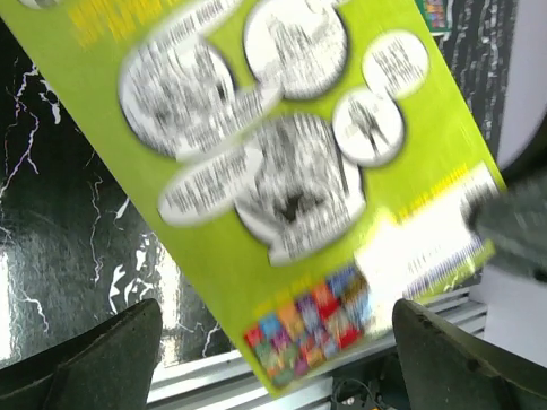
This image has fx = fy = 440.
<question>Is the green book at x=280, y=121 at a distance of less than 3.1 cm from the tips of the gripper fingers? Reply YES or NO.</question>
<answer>NO.</answer>
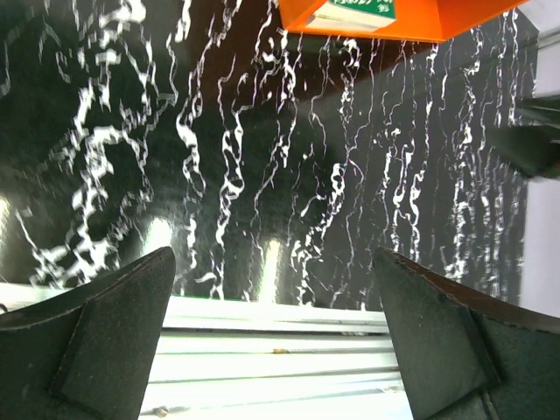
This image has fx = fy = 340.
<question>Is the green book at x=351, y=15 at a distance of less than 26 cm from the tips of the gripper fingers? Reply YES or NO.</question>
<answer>NO.</answer>
